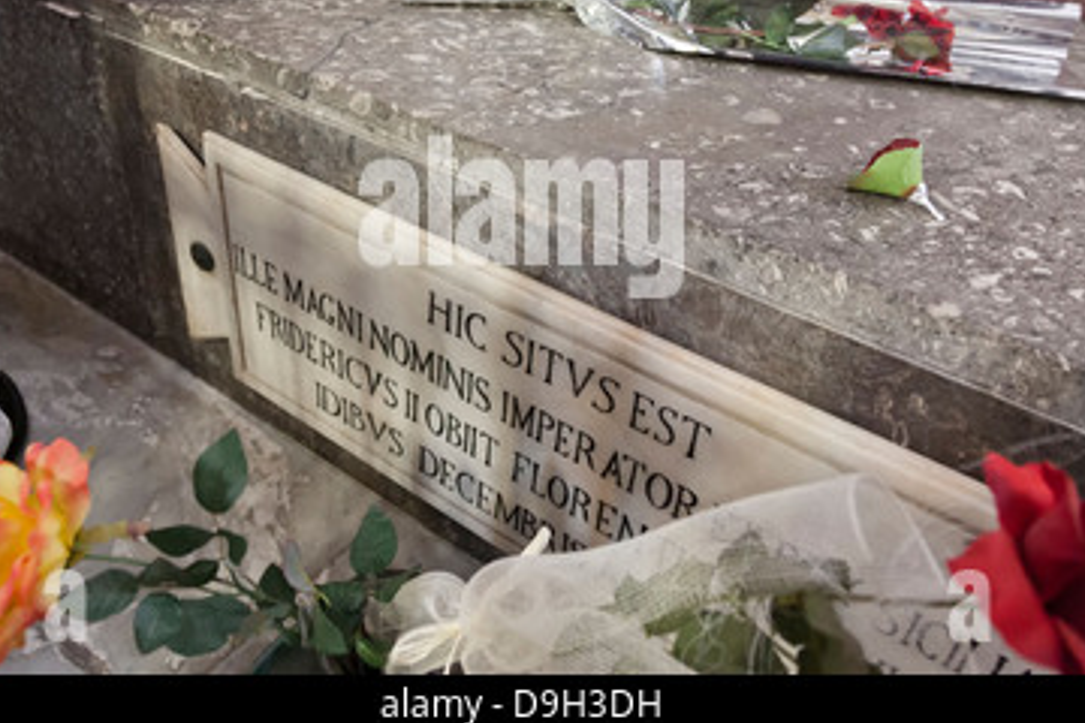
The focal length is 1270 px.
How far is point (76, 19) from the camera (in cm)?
105.7
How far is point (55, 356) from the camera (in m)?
1.189
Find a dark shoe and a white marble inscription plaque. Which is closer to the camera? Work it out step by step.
Dark shoe: at (10, 453), depth ≈ 102.6 cm
White marble inscription plaque: at (510, 387), depth ≈ 86.7 cm
Compare the depths: 86.7 < 102.6
Answer: white marble inscription plaque
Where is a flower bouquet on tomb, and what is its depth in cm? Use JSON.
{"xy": [767, 13], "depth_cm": 100.1}
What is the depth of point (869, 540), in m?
0.547
